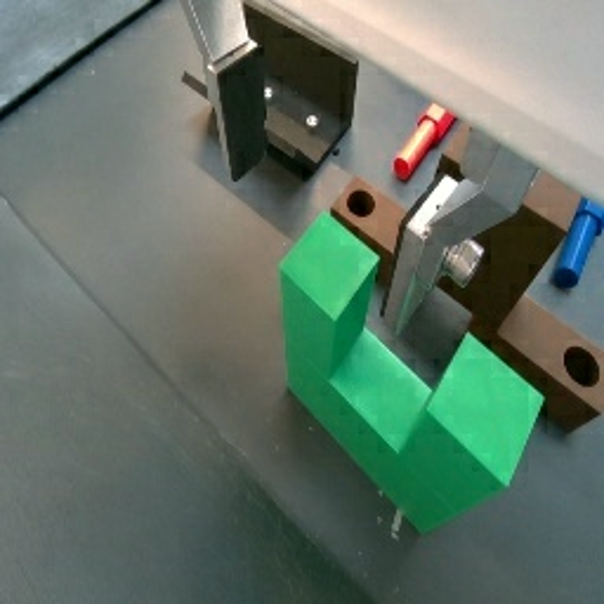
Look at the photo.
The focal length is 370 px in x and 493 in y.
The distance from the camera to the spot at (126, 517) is 156 mm.
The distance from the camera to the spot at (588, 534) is 200 mm.
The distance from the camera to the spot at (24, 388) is 178 mm.
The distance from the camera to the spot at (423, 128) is 304 mm.
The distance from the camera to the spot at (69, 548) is 138 mm.
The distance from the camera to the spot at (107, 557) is 141 mm.
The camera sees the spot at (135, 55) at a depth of 384 mm.
